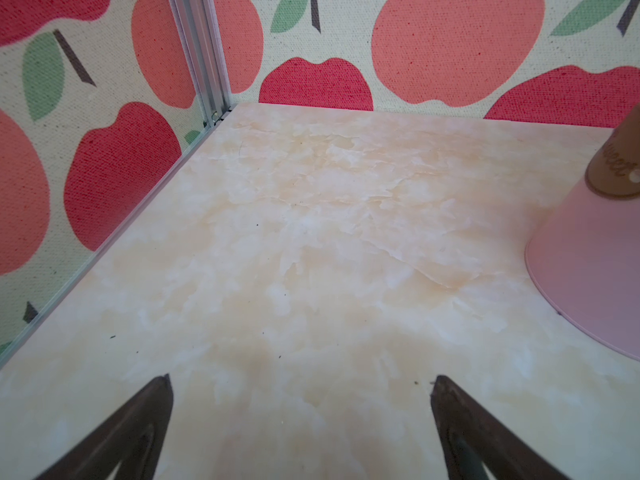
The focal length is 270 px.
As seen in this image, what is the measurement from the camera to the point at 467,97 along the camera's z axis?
1.248 ft

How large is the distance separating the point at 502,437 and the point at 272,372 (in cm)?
11.9

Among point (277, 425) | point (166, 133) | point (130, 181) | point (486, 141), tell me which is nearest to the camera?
point (277, 425)

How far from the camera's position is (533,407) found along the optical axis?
154 millimetres

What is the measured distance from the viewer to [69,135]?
0.752 ft

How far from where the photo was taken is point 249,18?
0.356 meters

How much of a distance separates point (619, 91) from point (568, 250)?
0.324 metres

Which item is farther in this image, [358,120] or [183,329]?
[358,120]

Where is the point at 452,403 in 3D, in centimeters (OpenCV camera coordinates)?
(4.0, 4.6, 8.6)

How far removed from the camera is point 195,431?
0.140m

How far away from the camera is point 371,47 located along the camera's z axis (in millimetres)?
359

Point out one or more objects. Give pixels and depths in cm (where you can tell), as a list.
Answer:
- pink holder [620,257]
- table [275,257]: 21.4 cm

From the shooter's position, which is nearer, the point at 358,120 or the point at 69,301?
the point at 69,301

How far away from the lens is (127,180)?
29.7 cm

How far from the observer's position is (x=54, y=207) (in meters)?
0.225

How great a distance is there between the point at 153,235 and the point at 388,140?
271mm

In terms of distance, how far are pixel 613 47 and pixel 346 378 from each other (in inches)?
17.83

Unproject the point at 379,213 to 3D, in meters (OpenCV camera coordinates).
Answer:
(0.053, -0.023, 0.247)
